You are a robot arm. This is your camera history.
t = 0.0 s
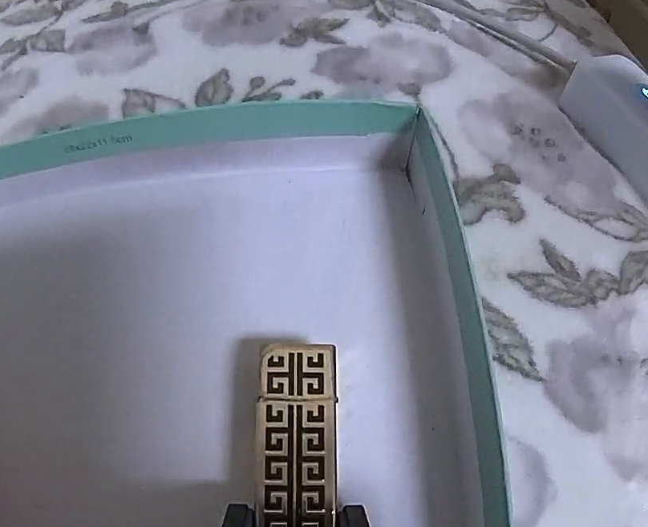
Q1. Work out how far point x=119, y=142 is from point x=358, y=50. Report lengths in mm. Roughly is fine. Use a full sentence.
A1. From point x=119, y=142 to point x=358, y=50 it is 127 mm.

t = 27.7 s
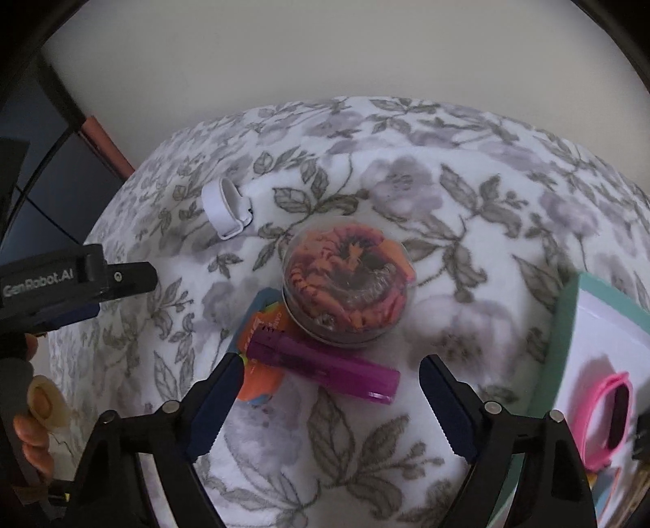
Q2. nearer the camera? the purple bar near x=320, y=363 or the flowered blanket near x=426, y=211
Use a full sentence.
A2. Between the purple bar near x=320, y=363 and the flowered blanket near x=426, y=211, the one closer to the camera is the purple bar.

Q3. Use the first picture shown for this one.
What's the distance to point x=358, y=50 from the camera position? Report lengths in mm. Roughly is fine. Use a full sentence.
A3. Point x=358, y=50 lies at roughly 232 mm from the camera.

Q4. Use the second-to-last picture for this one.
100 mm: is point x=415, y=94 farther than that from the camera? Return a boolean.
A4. true

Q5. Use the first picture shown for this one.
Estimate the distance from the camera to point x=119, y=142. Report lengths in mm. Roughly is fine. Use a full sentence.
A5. From the look of it, point x=119, y=142 is 165 mm from the camera.

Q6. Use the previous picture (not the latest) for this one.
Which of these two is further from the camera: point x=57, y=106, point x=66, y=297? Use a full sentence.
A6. Seen from the camera, of point x=57, y=106 and point x=66, y=297 the further one is point x=57, y=106.

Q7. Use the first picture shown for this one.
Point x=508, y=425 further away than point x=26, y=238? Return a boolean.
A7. false

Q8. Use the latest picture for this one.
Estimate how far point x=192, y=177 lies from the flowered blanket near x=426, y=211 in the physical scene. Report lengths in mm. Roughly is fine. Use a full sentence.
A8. The flowered blanket near x=426, y=211 and point x=192, y=177 are 320 mm apart.

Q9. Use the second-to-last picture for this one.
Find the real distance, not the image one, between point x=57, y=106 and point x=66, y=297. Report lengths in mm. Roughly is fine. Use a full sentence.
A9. The vector from point x=57, y=106 to point x=66, y=297 has a length of 118 mm.

